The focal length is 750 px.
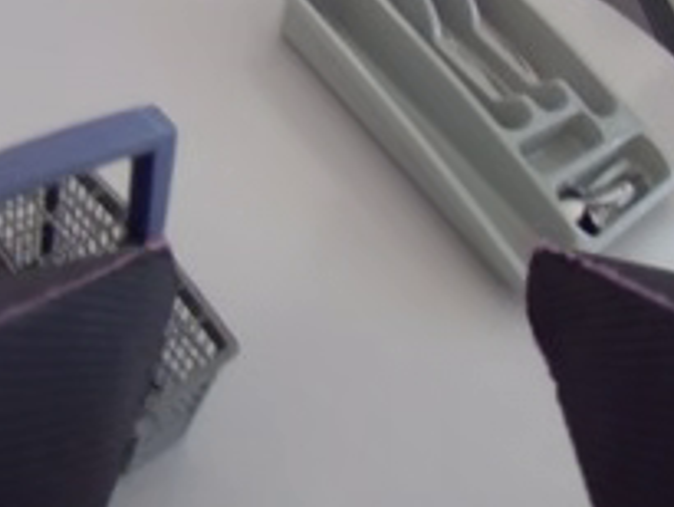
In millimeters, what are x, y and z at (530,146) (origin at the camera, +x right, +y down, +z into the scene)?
(174, -92, 650)

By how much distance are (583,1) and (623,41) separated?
81mm

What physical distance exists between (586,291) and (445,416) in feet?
1.39

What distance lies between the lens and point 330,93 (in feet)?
2.10

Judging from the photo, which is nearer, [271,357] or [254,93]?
[271,357]

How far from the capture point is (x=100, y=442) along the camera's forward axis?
0.09 metres

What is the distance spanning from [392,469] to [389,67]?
0.37 metres

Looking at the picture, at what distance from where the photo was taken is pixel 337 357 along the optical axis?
49.5cm

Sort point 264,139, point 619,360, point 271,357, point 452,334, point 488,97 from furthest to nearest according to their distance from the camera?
point 488,97 > point 264,139 > point 452,334 > point 271,357 > point 619,360

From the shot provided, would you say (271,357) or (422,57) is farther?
(422,57)

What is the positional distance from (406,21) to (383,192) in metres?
0.17

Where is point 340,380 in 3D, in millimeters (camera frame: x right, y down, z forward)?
(2, 84, 485)

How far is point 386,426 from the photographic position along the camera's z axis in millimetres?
477

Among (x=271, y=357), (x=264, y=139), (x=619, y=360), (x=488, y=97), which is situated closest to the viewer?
(x=619, y=360)

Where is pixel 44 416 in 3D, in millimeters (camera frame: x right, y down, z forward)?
(-30, 18, 73)

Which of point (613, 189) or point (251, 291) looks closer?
point (251, 291)

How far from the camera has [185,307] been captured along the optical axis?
1.155 feet

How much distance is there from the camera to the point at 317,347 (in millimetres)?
494

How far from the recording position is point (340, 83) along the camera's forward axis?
0.63 meters

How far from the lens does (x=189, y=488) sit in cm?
41.1

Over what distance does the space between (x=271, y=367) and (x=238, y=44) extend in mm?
308

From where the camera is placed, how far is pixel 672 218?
2.329 ft
